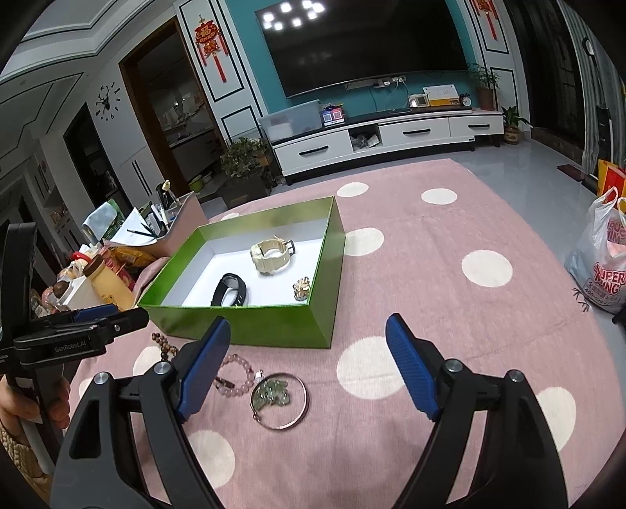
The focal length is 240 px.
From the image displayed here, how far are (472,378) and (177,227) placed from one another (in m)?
0.63

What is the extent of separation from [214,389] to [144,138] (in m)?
2.85

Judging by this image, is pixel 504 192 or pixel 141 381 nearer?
pixel 141 381

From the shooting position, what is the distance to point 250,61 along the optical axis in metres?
1.55

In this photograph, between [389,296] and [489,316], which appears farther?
[389,296]

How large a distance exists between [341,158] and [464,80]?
4.780 ft

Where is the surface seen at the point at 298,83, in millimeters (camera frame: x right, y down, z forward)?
(-93, -1418, 1643)

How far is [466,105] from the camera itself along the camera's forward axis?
1.45 metres

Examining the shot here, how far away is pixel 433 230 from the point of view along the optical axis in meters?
0.33

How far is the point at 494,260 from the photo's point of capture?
0.24m

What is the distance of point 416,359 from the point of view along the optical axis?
7.8 centimetres

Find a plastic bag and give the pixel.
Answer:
[602, 266]

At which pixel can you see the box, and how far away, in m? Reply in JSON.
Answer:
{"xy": [273, 324], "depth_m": 0.224}

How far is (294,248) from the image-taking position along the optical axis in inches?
15.08

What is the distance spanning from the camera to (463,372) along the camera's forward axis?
0.06m

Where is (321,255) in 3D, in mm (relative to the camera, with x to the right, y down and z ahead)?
(11, 2, 242)

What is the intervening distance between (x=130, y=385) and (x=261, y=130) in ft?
7.39

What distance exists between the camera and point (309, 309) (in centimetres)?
19.7

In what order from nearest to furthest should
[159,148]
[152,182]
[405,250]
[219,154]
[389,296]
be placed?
[389,296] < [405,250] < [159,148] < [152,182] < [219,154]
